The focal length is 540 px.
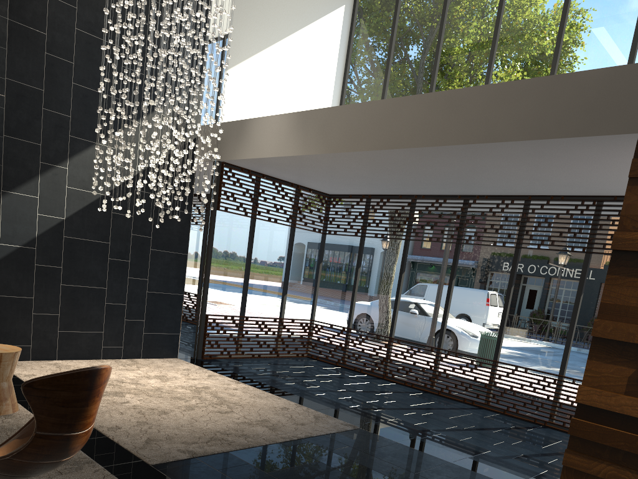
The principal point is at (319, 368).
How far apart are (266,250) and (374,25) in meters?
3.89

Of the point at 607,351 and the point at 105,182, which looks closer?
the point at 607,351

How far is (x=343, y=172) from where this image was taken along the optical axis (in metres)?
6.99

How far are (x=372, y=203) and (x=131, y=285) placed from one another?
13.0ft

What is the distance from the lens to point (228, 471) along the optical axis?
12.6ft

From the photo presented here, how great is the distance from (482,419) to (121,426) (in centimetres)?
426

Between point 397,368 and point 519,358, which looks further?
point 397,368

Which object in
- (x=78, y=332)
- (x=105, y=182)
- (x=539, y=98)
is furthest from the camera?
(x=78, y=332)

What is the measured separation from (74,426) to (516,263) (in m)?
6.04

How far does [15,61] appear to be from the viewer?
5.53 meters

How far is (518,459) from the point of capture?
5.13 metres

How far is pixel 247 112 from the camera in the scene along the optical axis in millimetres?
7646

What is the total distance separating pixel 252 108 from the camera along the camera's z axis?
7697 mm

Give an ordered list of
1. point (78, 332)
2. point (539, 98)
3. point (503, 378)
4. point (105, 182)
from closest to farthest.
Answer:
point (539, 98) → point (105, 182) → point (78, 332) → point (503, 378)

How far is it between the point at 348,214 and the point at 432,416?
3978 millimetres

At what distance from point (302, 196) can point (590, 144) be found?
4982 millimetres

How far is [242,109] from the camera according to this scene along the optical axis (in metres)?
7.59

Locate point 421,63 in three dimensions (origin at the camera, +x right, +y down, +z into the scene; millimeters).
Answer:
(1494, -4438, 7832)

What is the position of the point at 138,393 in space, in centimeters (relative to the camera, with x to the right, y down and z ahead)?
(-186, 25, 554)

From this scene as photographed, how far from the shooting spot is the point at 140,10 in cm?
631

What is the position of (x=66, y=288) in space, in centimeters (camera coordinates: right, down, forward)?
(-301, -95, 639)

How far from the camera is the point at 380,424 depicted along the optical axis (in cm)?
571

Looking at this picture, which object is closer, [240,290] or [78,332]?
[78,332]
